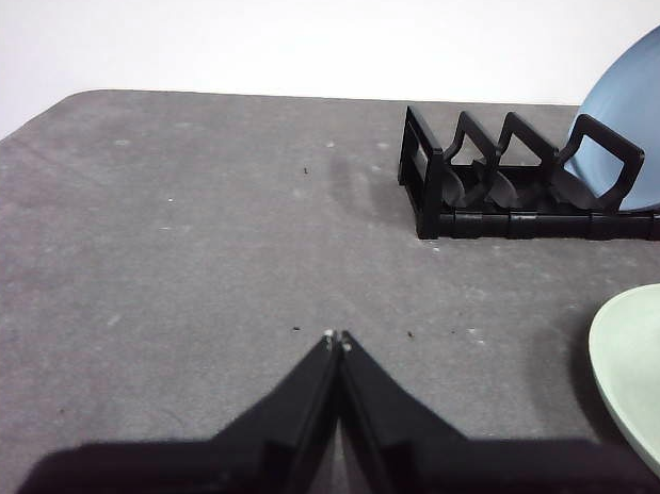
| depth of the spot at (112, 129) | 582 millimetres. |
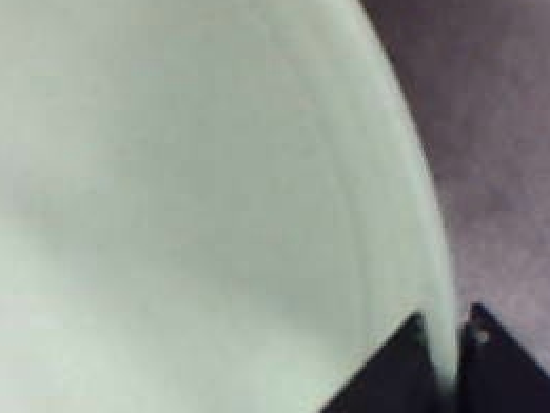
| depth of the spot at (180, 272) | 177 millimetres. |
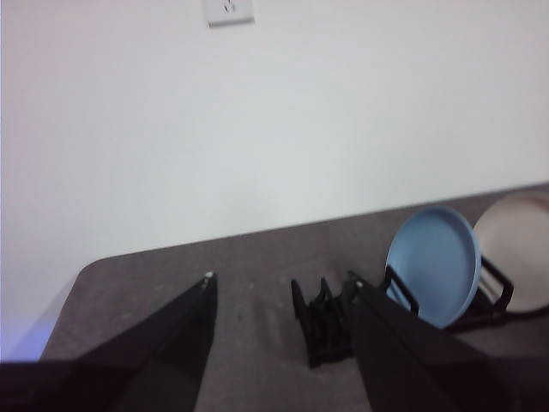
| depth of the spot at (164, 39) | 740 millimetres. |
